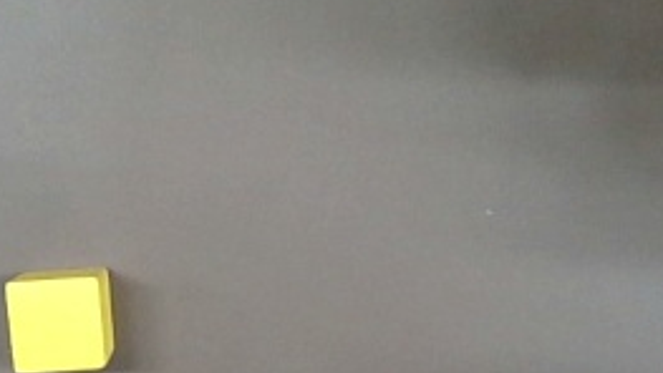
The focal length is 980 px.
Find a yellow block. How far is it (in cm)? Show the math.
Location: (59, 311)
Opposite edges: (10, 325), (111, 317)
Size in pixels = √((111 − 10)² + (325 − 317)²) = 101 px
Actual size ≈ 5.3 cm
Distance from the camera = focal length × actual size ÷ size in pixels = 980 × 5.3 ÷ 101 = 51.4 cm
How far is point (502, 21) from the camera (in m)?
0.535
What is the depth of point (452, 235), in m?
0.555
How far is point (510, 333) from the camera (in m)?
0.565
